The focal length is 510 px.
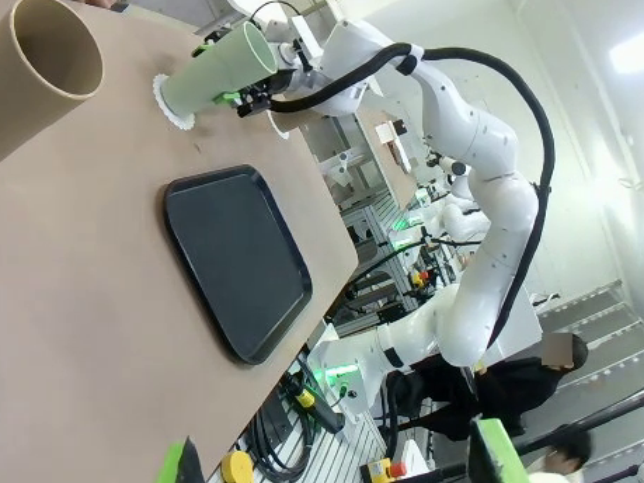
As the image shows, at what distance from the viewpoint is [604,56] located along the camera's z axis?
3.46 m

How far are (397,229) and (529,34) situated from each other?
10.807 ft

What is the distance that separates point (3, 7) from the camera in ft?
1.44

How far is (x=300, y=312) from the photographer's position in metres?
0.82

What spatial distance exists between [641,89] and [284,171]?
3.32 metres

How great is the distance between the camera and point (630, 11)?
273.9 centimetres

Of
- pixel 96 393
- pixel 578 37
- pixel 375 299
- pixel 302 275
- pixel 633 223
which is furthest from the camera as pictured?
pixel 633 223

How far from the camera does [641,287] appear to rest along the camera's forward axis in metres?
4.39

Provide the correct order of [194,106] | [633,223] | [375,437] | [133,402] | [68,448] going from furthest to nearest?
[633,223] → [375,437] → [194,106] → [133,402] → [68,448]

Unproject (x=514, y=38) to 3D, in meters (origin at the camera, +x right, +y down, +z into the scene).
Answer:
(2.007, -2.122, 4.764)

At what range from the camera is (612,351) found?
4.26m

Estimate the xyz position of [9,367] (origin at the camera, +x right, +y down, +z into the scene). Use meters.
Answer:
(-0.240, 0.096, 0.330)

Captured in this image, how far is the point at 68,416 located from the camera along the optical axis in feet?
1.19

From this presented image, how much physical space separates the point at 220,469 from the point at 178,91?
57.0 centimetres

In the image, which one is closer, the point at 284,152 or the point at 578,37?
the point at 284,152

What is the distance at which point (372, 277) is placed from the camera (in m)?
2.98

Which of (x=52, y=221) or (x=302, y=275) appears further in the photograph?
(x=302, y=275)

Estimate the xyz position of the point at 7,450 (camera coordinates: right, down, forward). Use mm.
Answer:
(-229, 151, 297)

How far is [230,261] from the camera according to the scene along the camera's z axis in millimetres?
704

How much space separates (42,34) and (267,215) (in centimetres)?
58.3

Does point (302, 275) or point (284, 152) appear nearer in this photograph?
point (302, 275)

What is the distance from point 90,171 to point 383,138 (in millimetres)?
2319

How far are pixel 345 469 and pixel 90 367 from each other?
0.82m
